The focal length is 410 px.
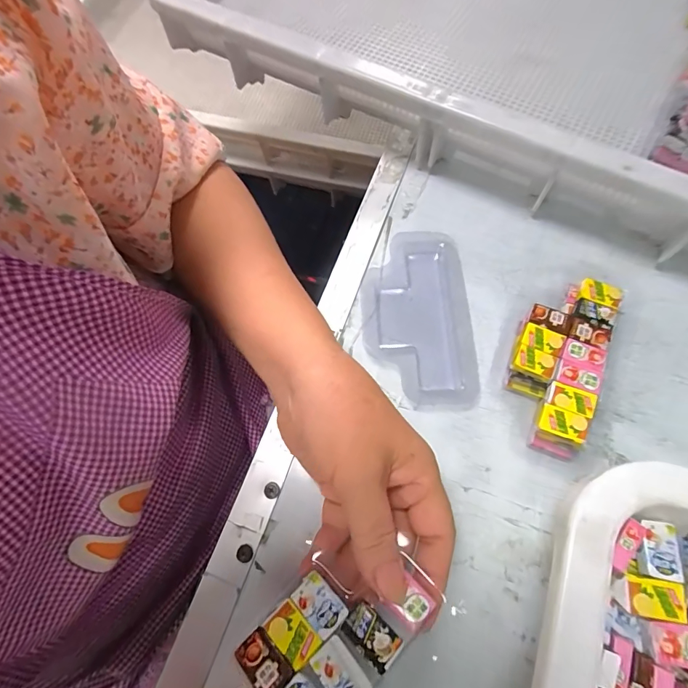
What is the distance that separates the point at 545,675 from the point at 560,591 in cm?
3.3

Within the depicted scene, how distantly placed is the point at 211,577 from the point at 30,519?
0.354 feet

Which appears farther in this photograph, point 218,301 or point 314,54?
point 314,54

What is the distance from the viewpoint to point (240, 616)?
22.6 cm

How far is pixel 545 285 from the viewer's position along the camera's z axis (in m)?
0.32

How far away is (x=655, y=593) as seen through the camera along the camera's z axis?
188 mm

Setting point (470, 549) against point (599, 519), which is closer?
point (599, 519)

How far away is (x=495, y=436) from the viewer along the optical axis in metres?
0.27

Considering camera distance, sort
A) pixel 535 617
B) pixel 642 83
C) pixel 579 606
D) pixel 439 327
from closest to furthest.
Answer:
pixel 579 606
pixel 535 617
pixel 439 327
pixel 642 83

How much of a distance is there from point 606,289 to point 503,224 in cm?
9.8

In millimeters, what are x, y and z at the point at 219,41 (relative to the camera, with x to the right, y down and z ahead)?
(-110, -265, 368)

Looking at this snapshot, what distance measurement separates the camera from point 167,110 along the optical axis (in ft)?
0.84

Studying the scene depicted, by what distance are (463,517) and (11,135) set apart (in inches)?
11.02

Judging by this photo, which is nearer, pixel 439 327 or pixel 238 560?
pixel 238 560

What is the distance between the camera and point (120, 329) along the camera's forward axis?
0.633 feet

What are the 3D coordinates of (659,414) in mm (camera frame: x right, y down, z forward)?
(210, 47, 277)

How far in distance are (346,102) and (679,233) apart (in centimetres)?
28.2

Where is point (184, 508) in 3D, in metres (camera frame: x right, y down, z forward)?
(-0.109, 0.113, 0.275)

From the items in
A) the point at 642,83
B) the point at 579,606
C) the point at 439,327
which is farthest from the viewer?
the point at 642,83

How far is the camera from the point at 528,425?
10.83 inches

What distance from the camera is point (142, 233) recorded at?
0.810ft

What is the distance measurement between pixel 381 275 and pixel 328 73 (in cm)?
16.5

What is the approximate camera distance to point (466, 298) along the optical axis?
316 millimetres
